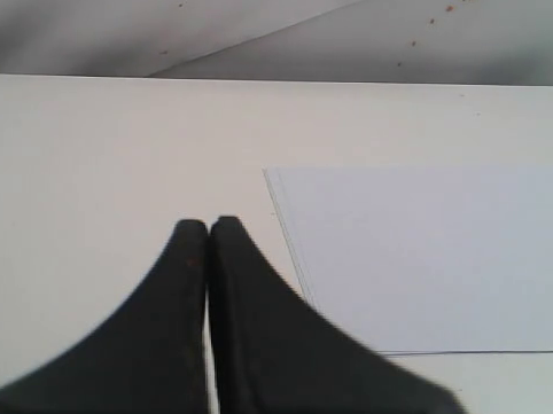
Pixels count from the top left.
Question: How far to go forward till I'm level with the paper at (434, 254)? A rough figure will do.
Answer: 11 in

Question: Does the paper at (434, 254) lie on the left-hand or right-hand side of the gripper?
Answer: right

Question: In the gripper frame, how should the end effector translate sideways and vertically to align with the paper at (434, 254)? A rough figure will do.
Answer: right 7 in, down 7 in

